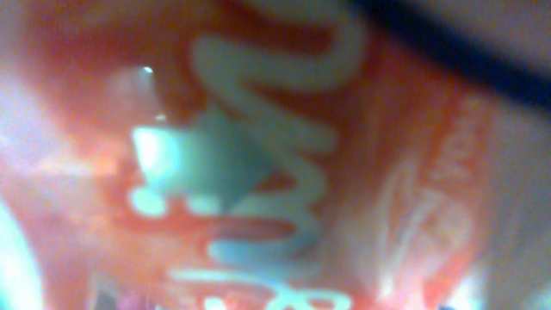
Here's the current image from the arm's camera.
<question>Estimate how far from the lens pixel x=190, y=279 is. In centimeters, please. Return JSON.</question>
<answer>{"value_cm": 14.2}</answer>
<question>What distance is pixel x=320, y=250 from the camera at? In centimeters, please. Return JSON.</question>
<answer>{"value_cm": 15.9}</answer>
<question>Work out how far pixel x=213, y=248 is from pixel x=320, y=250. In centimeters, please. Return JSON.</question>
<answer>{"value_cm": 6.0}</answer>
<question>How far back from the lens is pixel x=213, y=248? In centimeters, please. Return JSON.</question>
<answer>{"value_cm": 14.6}</answer>
